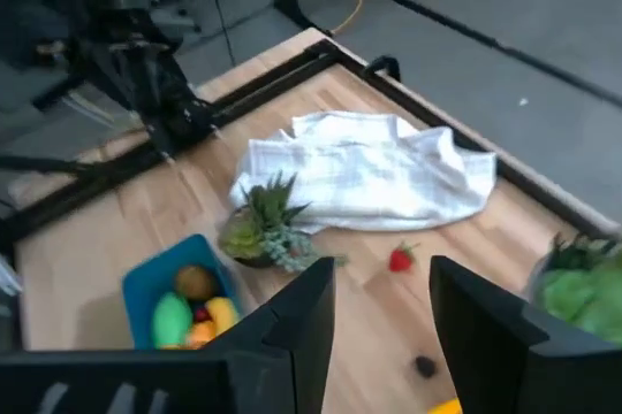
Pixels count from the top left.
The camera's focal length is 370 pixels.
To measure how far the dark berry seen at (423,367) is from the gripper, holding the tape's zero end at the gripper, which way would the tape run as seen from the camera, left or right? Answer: right
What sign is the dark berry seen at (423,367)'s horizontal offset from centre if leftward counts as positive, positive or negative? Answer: negative
